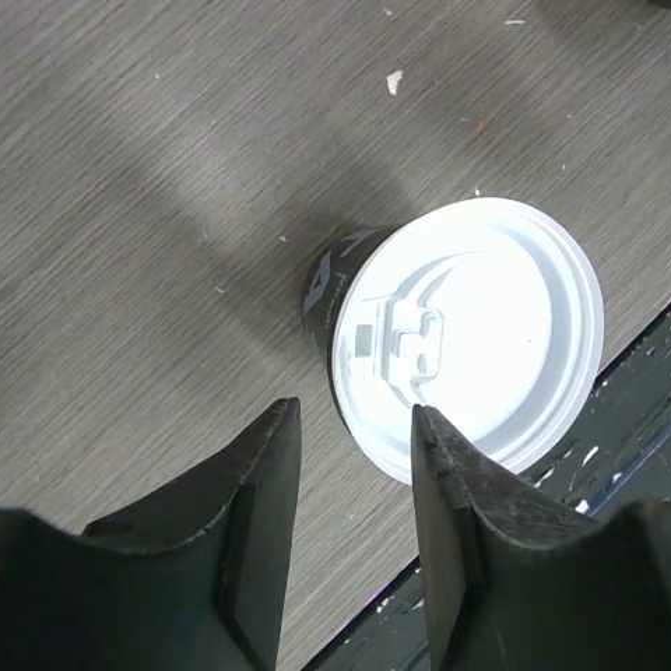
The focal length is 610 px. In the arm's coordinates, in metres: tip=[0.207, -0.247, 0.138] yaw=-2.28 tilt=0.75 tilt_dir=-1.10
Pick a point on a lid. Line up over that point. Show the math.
Lid: at (469, 332)
Going straight down, the gripper lands at: (324, 385)
Offset right in the picture: about 0.047 m
Offset up in the picture: about 0.013 m
Picture right, in the arm's axes = (cos(yaw), sin(yaw)) = (cos(-2.28), sin(-2.28)) = (-0.651, -0.759)
Picture up, in the arm's axes = (-sin(yaw), cos(yaw)) = (0.759, -0.651)
Move = offset right * picture right + offset up * picture up = 0.047 * (-0.651, -0.759) + 0.013 * (0.759, -0.651) = (-0.021, -0.044) m
Target = tip + move = (0.207, -0.247) + (-0.021, -0.044) = (0.186, -0.291) m
Length of the move = sqrt((-0.021)^2 + (-0.044)^2) = 0.049 m
Lined up before the move (within 0.02 m)? 0.049 >= 0.02, so no
